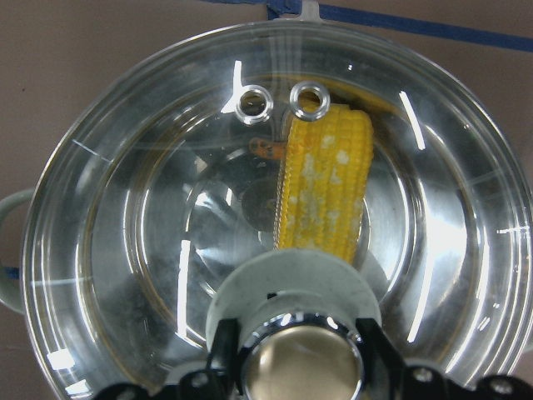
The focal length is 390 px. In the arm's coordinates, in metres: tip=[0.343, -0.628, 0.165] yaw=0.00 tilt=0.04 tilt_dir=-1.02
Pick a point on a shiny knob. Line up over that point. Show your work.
Shiny knob: at (300, 366)
Going straight down, the gripper lands at: (296, 339)
Gap right in the image ~ -0.002 m
Gap up in the image ~ 0.006 m, ignoring height (the point only appears below the landing spot because of the viewpoint)
Image right, in the arm's axes = (cos(yaw), sin(yaw)) = (cos(0.00), sin(0.00)) = (1.000, 0.000)
Image up, in the arm's axes = (-sin(yaw), cos(yaw)) = (0.000, 1.000)
Move = gap right * image right + gap up * image up = -0.002 * (1.000, 0.000) + 0.006 * (0.000, 1.000) = (-0.002, 0.006) m
Goal = tip + move = (0.343, -0.628) + (-0.002, 0.006) = (0.341, -0.622) m
Length of the move = sqrt((-0.002)**2 + 0.006**2) = 0.006 m
Lined up before moving (within 0.02 m)? 0.006 < 0.02, so yes
